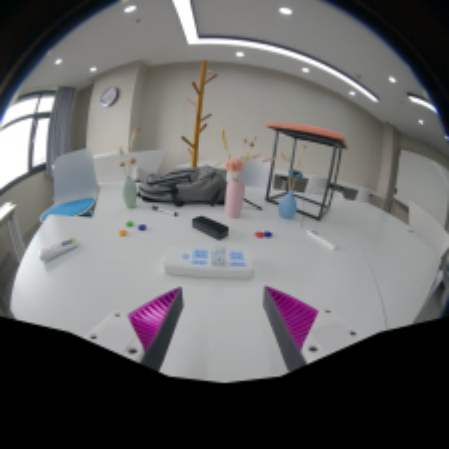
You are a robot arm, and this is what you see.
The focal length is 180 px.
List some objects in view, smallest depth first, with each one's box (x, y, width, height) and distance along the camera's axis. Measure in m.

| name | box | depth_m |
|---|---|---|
| white power strip | [162, 247, 93, 32] | 0.398 |
| black rectangular case | [192, 216, 37, 25] | 0.587 |
| black metal frame stool | [265, 122, 84, 98] | 0.659 |
| pink vase | [224, 178, 21, 40] | 0.701 |
| green vase | [122, 176, 14, 32] | 0.703 |
| blue vase | [279, 190, 18, 28] | 0.767 |
| gray backpack | [138, 166, 89, 40] | 0.794 |
| wooden coat rack | [180, 60, 38, 108] | 1.292 |

